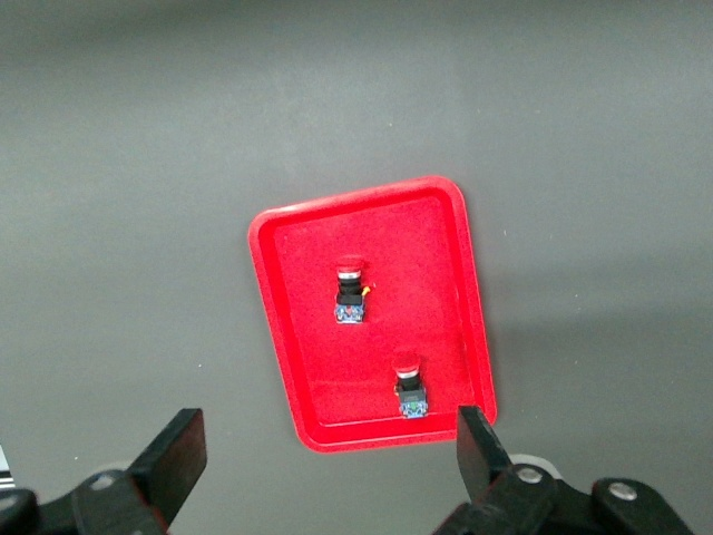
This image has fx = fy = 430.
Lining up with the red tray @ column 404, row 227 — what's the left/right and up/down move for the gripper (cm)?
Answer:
Slide 6 cm to the right and 8 cm up.
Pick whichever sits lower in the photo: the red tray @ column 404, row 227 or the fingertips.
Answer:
In the photo, the fingertips appear lower than the red tray @ column 404, row 227.
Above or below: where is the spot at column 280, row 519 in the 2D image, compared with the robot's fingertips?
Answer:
In the 2D image, the spot at column 280, row 519 is below the robot's fingertips.
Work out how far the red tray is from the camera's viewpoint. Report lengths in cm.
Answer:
I'd say 53 cm.
